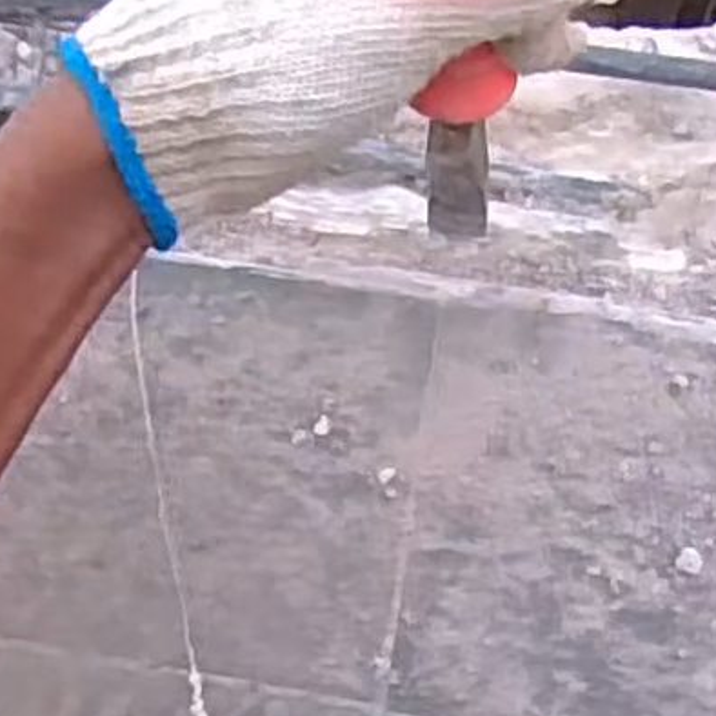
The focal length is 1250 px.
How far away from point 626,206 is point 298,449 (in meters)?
0.15

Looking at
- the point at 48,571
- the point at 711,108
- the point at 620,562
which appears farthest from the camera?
the point at 711,108

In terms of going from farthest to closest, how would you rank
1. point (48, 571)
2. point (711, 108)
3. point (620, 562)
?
point (711, 108)
point (48, 571)
point (620, 562)

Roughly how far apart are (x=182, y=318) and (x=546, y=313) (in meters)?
0.13

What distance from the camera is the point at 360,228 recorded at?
1.491 ft

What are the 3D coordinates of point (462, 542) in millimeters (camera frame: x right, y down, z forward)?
(37, 64, 432)

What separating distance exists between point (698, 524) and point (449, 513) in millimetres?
86

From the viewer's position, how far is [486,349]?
0.43 metres

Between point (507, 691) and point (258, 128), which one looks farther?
point (507, 691)

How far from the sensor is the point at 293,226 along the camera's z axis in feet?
1.50

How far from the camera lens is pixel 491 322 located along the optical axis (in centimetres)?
42.8

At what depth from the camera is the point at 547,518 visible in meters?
0.42

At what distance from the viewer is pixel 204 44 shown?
308 mm

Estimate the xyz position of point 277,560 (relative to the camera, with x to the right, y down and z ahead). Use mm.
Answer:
(-28, 72, 445)

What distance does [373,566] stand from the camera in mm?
438

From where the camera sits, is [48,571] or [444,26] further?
[48,571]

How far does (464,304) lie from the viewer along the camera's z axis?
43.0 cm

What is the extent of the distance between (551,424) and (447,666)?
93 millimetres

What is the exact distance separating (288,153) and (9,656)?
0.25 meters

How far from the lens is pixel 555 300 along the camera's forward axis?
42.3 centimetres

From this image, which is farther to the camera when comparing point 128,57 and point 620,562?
point 620,562

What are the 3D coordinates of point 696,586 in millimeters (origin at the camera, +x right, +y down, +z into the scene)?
(116, 78, 414)

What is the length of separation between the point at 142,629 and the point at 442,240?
17.6 centimetres
